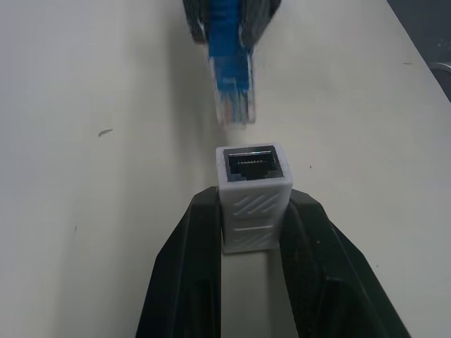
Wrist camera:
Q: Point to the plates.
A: Not in this picture
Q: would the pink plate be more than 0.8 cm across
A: Not in this picture
Q: Locate the white coupler and estimate the distance from the camera (cm).
A: (254,190), 8 cm
